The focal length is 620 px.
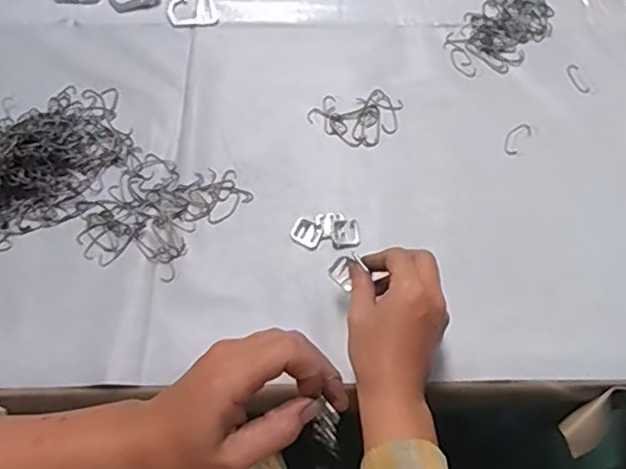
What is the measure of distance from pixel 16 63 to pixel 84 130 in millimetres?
110

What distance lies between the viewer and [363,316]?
0.441 meters

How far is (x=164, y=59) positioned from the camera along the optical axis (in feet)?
2.078

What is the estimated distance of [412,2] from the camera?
25.33 inches

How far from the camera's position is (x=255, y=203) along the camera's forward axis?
1.848ft

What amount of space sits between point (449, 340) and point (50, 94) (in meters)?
0.444

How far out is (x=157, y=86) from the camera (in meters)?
0.621

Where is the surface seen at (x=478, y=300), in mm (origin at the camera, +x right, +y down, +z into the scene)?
(140, 56, 515)

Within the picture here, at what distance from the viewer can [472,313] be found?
508 millimetres

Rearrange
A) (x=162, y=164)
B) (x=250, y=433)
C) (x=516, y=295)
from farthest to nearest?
1. (x=162, y=164)
2. (x=516, y=295)
3. (x=250, y=433)

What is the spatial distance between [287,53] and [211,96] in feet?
0.295

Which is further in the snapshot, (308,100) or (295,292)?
(308,100)

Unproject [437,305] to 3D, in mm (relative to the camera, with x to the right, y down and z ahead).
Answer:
(87, 50, 427)

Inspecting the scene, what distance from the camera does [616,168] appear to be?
55.4cm

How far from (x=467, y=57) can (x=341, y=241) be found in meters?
0.240

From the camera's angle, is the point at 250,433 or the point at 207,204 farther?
the point at 207,204

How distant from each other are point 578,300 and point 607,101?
210mm

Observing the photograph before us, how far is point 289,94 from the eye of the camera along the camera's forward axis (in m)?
0.610

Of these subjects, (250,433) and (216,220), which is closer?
(250,433)

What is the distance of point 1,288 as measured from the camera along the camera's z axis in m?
0.544

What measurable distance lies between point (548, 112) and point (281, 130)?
0.850 feet

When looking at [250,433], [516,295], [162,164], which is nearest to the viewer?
[250,433]

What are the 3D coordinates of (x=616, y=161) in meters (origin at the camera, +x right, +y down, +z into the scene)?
(0.281, -0.067, 0.557)
